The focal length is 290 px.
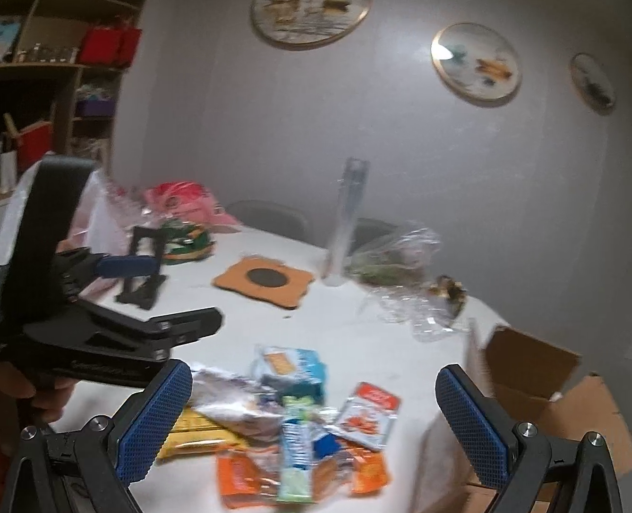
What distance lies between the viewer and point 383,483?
0.22 m

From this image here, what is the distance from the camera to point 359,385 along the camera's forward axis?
374mm

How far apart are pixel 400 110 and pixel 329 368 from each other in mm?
1036

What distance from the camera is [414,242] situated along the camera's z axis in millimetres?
601

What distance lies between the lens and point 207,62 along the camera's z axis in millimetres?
1180

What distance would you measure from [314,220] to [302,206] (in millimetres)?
79

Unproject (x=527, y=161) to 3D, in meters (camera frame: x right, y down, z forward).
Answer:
(0.899, -0.431, 0.960)

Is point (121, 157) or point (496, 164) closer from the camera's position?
point (496, 164)

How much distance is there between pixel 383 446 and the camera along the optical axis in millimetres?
266

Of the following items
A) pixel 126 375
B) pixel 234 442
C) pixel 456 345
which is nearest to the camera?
pixel 126 375

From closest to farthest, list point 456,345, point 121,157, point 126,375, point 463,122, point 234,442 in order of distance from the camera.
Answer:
1. point 126,375
2. point 234,442
3. point 456,345
4. point 463,122
5. point 121,157

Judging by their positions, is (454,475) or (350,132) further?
(350,132)

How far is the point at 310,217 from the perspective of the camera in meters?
1.24

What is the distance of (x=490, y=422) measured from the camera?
6.6 centimetres

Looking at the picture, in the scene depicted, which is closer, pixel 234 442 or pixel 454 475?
pixel 454 475

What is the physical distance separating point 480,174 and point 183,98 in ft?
4.86

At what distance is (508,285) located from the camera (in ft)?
3.76

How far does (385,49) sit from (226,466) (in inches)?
52.79

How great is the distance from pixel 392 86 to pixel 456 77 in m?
0.28

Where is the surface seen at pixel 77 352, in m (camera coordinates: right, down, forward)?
(-0.102, 0.038, 0.088)

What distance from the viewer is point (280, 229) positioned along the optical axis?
1.10m

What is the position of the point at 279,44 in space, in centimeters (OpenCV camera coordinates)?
(-16.0, -97.3, 106.0)

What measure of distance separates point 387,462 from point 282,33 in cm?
148.9
